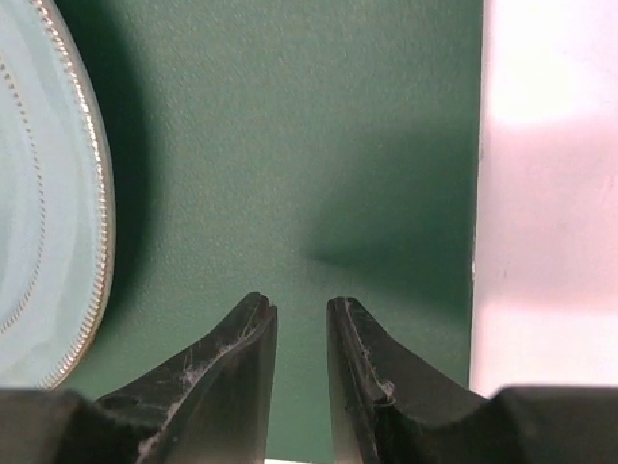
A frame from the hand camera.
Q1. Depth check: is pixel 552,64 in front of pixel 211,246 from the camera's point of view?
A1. yes

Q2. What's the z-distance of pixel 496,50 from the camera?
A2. 14 cm

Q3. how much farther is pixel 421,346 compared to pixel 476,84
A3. 3 cm

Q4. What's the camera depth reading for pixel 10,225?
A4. 18 cm

